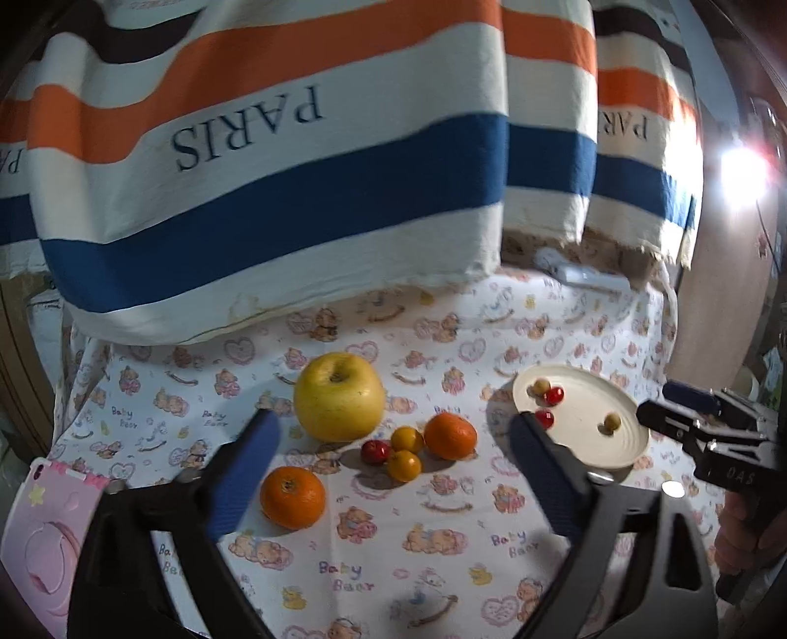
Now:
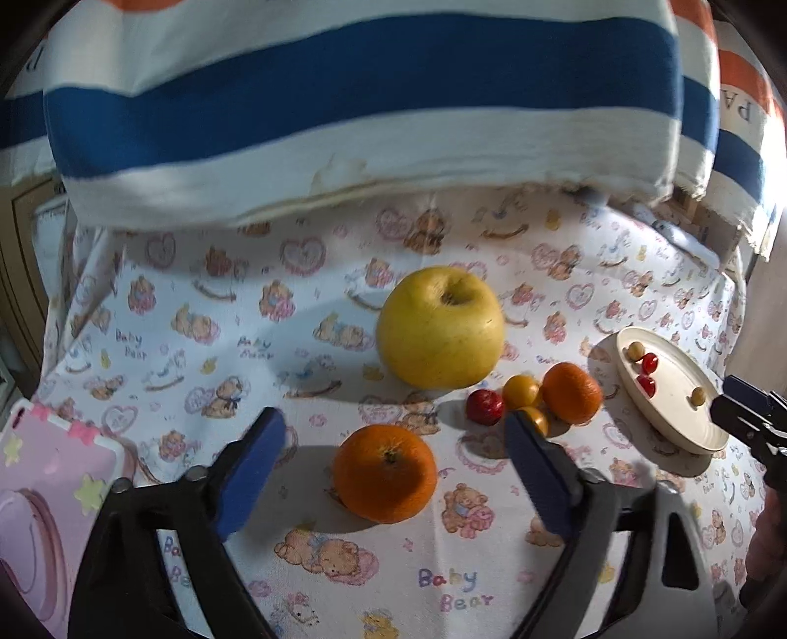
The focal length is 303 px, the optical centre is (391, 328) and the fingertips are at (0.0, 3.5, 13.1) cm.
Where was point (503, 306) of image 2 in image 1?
[399, 371]
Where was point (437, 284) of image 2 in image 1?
[327, 368]
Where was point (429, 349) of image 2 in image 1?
[319, 416]
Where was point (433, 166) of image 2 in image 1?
[301, 293]
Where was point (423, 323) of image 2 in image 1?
[313, 398]
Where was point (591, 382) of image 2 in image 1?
[464, 427]
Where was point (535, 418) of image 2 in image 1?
[409, 459]
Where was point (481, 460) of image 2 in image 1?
[370, 490]
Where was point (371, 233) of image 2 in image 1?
[284, 330]
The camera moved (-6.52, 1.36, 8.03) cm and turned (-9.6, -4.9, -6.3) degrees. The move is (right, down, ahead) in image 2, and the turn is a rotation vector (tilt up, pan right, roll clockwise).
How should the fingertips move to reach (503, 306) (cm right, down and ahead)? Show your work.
In image 1: (399, 371)
Lens distortion: too large to triangulate
Estimated depth ≈ 26.3 cm
Right of the camera ≈ 10.2 cm
Down from the camera ≈ -1.9 cm
Offset = (right, down, depth) - fingertips = (10.2, -1.9, 26.3) - (0.0, 3.5, 13.1) = (10.2, -5.4, 13.2) cm
Is that point where the fingertips would close? no
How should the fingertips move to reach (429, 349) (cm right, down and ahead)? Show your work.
In image 1: (319, 416)
Lens distortion: too large to triangulate
Estimated depth ≈ 17.2 cm
Right of the camera = (x - centre x) * depth / focal length = (429 - 391) * 17.2 / 303 = 2.2 cm
Down from the camera = (y - centre y) * depth / focal length = (349 - 328) * 17.2 / 303 = 1.2 cm
Offset = (right, down, depth) - fingertips = (2.2, 1.2, 17.2) - (0.0, 3.5, 13.1) = (2.2, -2.3, 4.1) cm
Is that point where the fingertips would close? no
